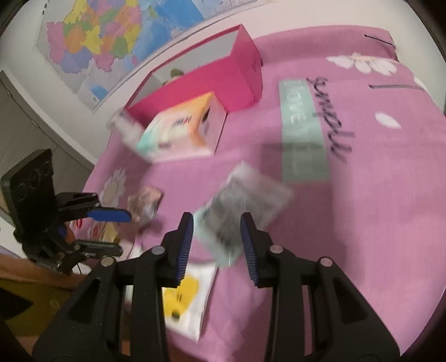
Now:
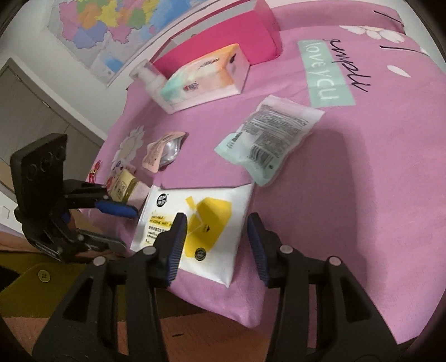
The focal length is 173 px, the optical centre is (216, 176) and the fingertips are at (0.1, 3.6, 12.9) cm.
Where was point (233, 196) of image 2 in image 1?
[200, 273]
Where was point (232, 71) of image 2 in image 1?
[205, 131]
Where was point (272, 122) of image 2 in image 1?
[238, 204]
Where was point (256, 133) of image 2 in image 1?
[222, 215]
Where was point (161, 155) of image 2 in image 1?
[140, 214]
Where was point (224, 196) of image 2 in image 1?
[194, 272]
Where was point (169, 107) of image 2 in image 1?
[147, 158]
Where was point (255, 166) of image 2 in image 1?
[219, 249]
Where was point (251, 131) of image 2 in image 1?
[218, 212]
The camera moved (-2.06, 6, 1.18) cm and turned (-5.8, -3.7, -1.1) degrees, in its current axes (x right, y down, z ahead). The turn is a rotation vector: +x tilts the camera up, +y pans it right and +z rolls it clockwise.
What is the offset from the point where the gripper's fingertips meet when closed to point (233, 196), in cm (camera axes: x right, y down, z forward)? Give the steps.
Same point in image 1: (200, 273)
Lens distortion: too large to triangulate
Estimated depth ≈ 13.8 cm
Right of the camera = (x - centre x) × depth / focal length = (233 - 216) × 13.8 / 173 = 1.4 cm
Down from the camera = (y - centre y) × depth / focal length = (196 - 176) × 13.8 / 173 = 1.6 cm
Offset = (right, down, depth) - fingertips = (1.4, 1.6, 13.8) - (0.1, 3.6, 12.9) = (1.3, -2.0, 0.9) cm
Between the fingers? maybe
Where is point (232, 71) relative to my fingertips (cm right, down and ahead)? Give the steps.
Same point in image 1: (205, 131)
Lens distortion: too large to triangulate
Estimated depth ≈ 19.4 cm
Right of the camera ≈ 2.0 cm
Down from the camera ≈ -13.7 cm
Offset = (right, down, depth) - fingertips = (2.0, -13.7, 19.4) - (0.1, 3.6, 12.9) = (1.9, -17.3, 6.5) cm
Between the fingers? no
